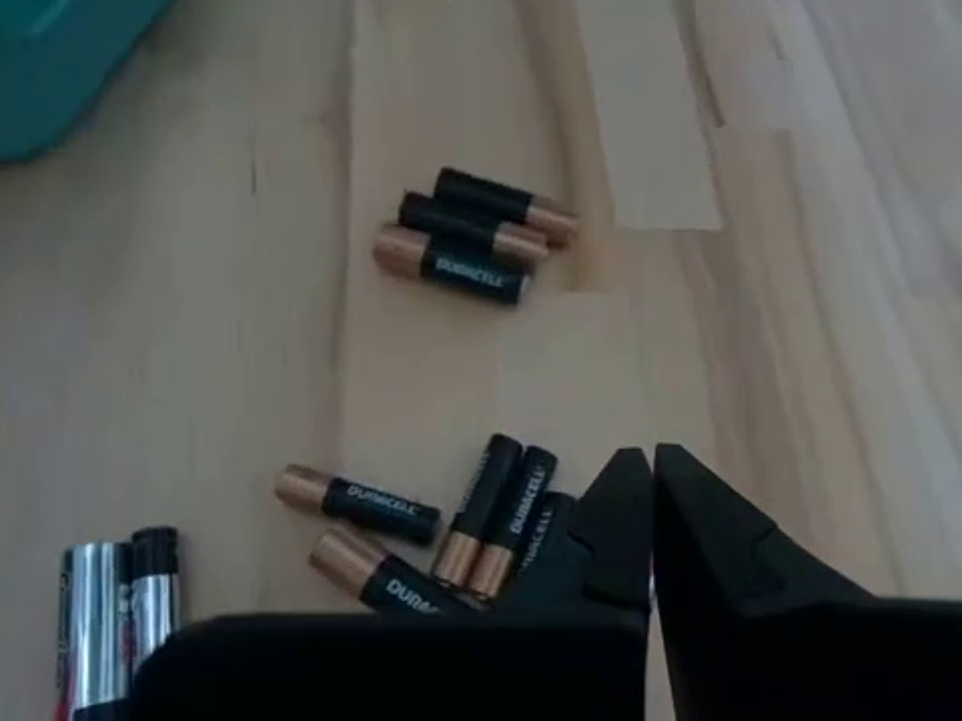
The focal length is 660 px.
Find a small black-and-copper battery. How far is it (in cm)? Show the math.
Pixel: (538, 463)
Edges: (480, 597), (544, 450)
Apparent size = sqrt((544 - 480)^2 + (597 - 450)^2) = 160 px
Physical size: about 4.3 cm
Distance = focal length * physical size / apparent size = 660 * 4.3 / 160 = 17.7 cm
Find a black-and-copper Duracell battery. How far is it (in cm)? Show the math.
Pixel: (315, 491)
Edges: (277, 480), (436, 528)
Apparent size = sqrt((436 - 277)^2 + (528 - 480)^2) = 166 px
Physical size: about 4.4 cm
Distance = focal length * physical size / apparent size = 660 * 4.4 / 166 = 17.5 cm
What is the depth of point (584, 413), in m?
0.203
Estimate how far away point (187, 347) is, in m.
0.191
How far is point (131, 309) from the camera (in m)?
0.193
